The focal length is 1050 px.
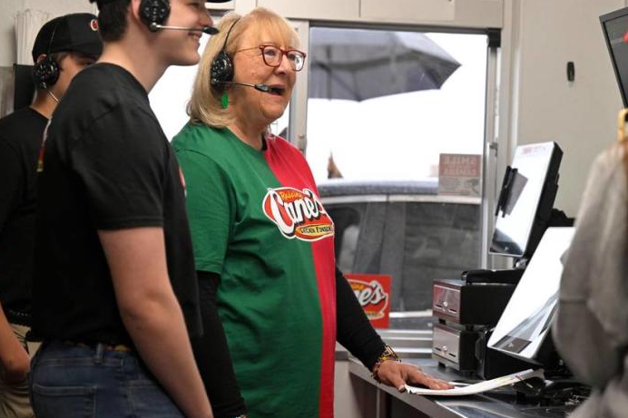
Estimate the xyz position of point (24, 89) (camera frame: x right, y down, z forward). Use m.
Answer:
(-0.93, -0.38, 3.41)

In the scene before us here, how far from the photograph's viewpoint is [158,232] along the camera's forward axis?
55.5 inches

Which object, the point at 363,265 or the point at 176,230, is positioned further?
the point at 363,265

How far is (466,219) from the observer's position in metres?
3.78

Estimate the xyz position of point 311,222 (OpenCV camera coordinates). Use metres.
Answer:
(0.00, 0.03, 2.07)

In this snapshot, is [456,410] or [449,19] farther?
[449,19]

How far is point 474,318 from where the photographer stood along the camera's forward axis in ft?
8.77

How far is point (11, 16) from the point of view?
11.6 ft

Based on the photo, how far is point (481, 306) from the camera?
2667 mm

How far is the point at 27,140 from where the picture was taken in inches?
101

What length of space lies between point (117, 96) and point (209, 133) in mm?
604

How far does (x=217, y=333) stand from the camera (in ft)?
5.93

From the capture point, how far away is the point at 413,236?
149 inches

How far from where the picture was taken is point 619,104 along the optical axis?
3669mm

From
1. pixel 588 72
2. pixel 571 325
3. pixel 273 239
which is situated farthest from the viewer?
pixel 588 72

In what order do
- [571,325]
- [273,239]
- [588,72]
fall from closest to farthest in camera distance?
[571,325] < [273,239] < [588,72]

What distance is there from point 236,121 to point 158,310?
774 millimetres

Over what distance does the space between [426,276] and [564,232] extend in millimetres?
1382

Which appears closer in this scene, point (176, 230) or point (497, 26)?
point (176, 230)

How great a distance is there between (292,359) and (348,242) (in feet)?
5.80

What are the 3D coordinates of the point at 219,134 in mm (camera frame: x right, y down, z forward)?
(-184, -145, 2051)

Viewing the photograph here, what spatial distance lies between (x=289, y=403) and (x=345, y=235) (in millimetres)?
1783

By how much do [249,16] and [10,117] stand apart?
0.79 metres
